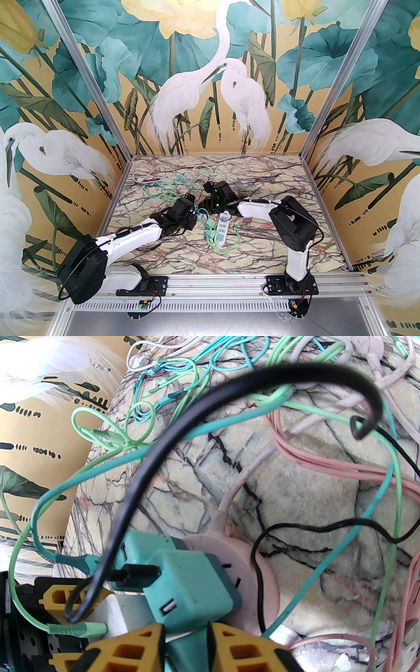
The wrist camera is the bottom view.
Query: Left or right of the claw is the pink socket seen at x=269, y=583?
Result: Right.
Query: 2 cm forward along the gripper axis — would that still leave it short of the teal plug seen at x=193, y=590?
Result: Nope.
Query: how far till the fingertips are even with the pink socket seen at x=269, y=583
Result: 3.1 cm.
